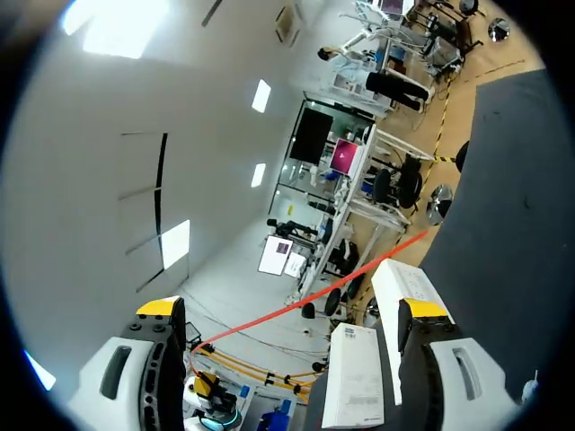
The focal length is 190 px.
Measured from the camera, the surface at (188, 330) is 1.45 m away.
Measured from the camera, the surface at (262, 180) is 5.20 m away.
Measured from the camera, the surface at (137, 265) is 1.61 m away.
Measured from the camera, the surface at (219, 340) is 2.06 m away.
Measured from the camera, the surface at (229, 122) is 2.55 m away.
